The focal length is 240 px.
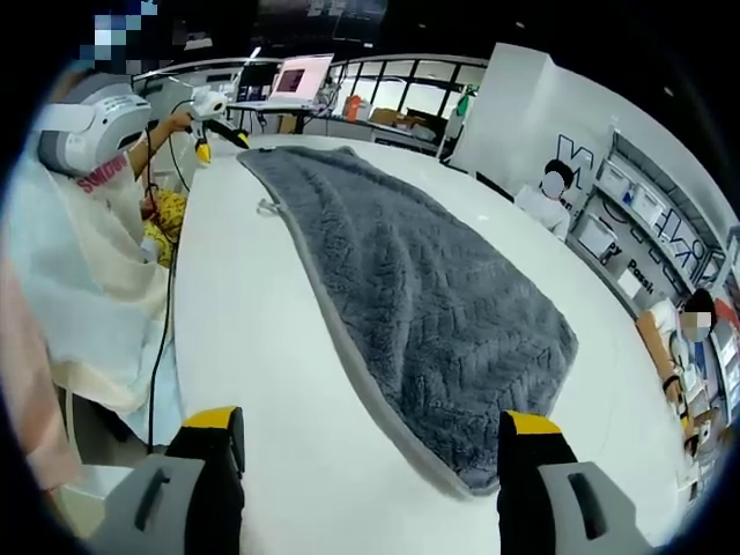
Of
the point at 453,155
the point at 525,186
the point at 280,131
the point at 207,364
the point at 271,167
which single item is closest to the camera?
the point at 207,364

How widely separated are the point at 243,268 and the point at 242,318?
0.197 feet

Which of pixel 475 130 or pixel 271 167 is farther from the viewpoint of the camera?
pixel 475 130

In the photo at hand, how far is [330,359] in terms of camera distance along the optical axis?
0.544 feet

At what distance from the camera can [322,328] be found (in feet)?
0.600

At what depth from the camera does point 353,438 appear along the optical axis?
12.9cm

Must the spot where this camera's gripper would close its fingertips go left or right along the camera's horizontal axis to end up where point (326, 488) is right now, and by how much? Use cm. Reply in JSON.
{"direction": "left", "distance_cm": 3.6}

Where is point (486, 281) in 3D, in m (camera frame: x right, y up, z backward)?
(0.147, 0.019, -0.290)

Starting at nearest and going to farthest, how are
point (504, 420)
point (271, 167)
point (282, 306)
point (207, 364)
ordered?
point (504, 420)
point (207, 364)
point (282, 306)
point (271, 167)

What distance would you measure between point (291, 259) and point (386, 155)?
0.768 m

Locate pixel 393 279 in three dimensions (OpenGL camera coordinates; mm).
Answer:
(21, 17, -233)

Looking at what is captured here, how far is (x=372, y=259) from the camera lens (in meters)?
0.249

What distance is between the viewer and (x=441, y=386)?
16.1cm

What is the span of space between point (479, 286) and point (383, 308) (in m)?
0.143

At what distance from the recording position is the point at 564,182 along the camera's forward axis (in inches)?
47.10

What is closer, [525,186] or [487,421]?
[487,421]

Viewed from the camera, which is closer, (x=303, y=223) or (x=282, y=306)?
(x=282, y=306)

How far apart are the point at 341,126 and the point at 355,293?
2.336 metres

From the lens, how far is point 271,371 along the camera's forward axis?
0.145 metres

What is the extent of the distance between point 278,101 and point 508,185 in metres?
2.663

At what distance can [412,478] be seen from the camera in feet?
0.383

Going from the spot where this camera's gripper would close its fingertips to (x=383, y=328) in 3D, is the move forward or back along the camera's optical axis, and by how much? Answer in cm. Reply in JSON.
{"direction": "forward", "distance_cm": 6.1}

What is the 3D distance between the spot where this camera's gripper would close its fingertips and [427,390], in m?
0.041

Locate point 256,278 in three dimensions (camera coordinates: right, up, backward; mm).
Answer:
(-104, 17, -201)

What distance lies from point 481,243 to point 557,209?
1.596 m

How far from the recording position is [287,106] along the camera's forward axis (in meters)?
0.629

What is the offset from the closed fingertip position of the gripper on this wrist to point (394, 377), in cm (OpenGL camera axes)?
(0.5, -0.1, -3.4)
